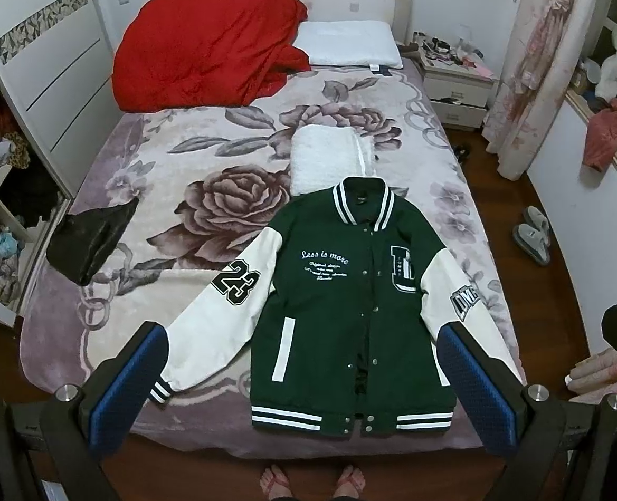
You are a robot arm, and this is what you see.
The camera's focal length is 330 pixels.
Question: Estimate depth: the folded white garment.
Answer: 901 mm.

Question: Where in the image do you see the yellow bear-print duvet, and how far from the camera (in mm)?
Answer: Not in the image.

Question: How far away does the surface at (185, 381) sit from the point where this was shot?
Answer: 630 mm.

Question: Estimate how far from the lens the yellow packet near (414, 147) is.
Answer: Not in frame.

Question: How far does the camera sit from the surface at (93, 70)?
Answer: 1422 mm.

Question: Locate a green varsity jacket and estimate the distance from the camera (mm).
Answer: (347, 309), 709 mm

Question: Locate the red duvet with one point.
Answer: (205, 50)

